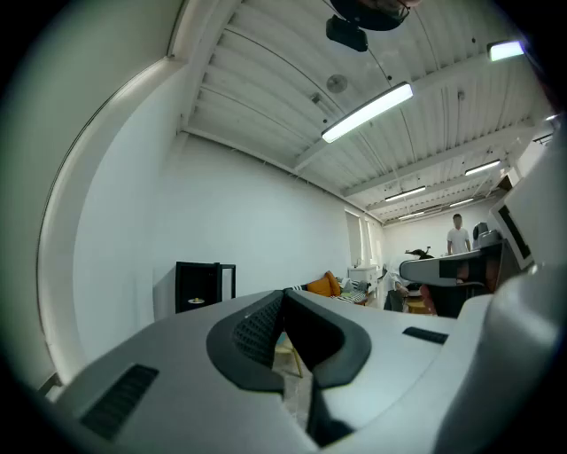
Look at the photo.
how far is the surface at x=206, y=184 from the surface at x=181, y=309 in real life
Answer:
1.48 meters
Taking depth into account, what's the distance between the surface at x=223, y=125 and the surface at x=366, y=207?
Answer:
5.27 meters
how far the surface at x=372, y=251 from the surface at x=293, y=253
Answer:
4.34 meters
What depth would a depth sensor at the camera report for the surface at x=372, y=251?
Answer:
4.81 meters
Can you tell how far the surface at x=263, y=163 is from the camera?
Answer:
2.28 meters
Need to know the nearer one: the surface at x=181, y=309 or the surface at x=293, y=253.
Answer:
the surface at x=181, y=309
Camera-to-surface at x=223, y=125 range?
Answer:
1.61 meters
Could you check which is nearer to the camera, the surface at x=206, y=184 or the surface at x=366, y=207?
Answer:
the surface at x=206, y=184
